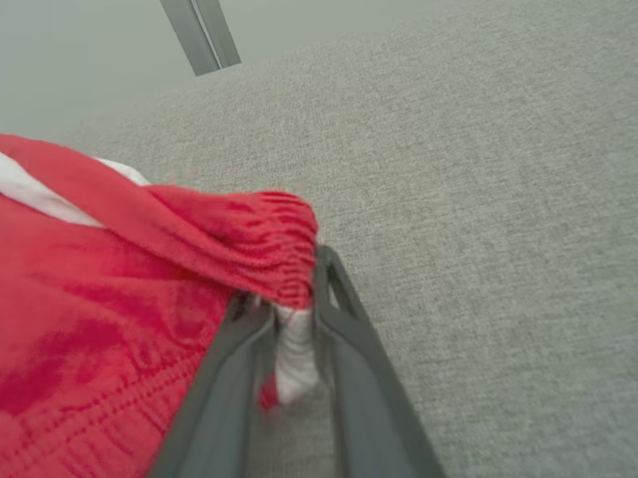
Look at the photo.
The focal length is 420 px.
the surface at x=255, y=77 z distance from camera	275 mm
depth of the surface at x=91, y=40	563 mm
line length the surface at x=424, y=280 to the surface at x=255, y=77	201 mm
deeper of the surface at x=294, y=470 and the surface at x=369, y=301	the surface at x=369, y=301
true distance the surface at x=586, y=408 to the surface at x=432, y=13	259 mm
the surface at x=586, y=408 distance to camera	103 mm
the surface at x=432, y=13 z distance from camera	279 mm
